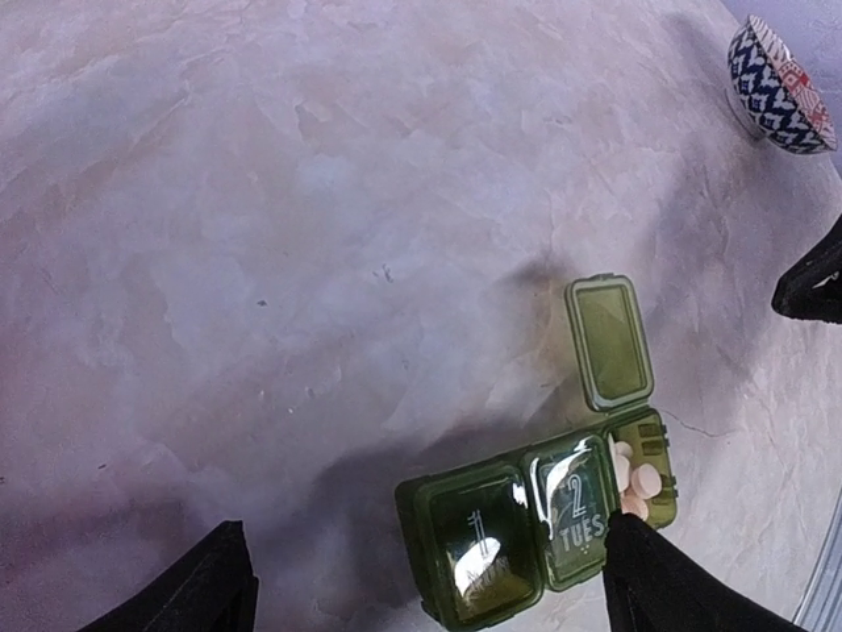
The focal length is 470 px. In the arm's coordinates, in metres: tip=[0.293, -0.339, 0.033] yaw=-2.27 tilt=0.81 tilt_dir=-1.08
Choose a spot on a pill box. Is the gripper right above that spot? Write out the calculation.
Pill box: pixel (507, 527)
Where the gripper would land: (425, 545)
Gap right in the picture ≈ 0.021 m
Gap up in the picture ≈ 0.003 m
Picture right, in the arm's axes = (cos(yaw), sin(yaw)) = (cos(-2.27), sin(-2.27)) = (-0.644, -0.765)
Picture up, in the arm's axes = (-sin(yaw), cos(yaw)) = (0.765, -0.644)
Move = gap right × picture right + gap up × picture up = 0.021 × (-0.644, -0.765) + 0.003 × (0.765, -0.644) = (-0.011, -0.018) m
Target = tip + move = (0.293, -0.339) + (-0.011, -0.018) = (0.282, -0.357) m
Length of the move = √((-0.011)² + (-0.018)²) = 0.021 m
Lined up (within 0.02 m)? 0.021 ≥ 0.02, so no
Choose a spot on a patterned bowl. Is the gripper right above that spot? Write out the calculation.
Patterned bowl: pixel (776, 102)
Where the gripper would land: (425, 545)
Gap right in the picture ≈ 0.238 m
Gap up in the picture ≈ 0.209 m
Picture right, in the arm's axes = (cos(yaw), sin(yaw)) = (cos(-2.27), sin(-2.27)) = (-0.644, -0.765)
Picture up, in the arm's axes = (-sin(yaw), cos(yaw)) = (0.765, -0.644)
Move = gap right × picture right + gap up × picture up = 0.238 × (-0.644, -0.765) + 0.209 × (0.765, -0.644) = (0.007, -0.317) m
Target = tip + move = (0.293, -0.339) + (0.007, -0.317) = (0.300, -0.656) m
Length of the move = √(0.007² + (-0.317)²) = 0.317 m
Lined up (within 0.02 m)? 0.317 ≥ 0.02, so no
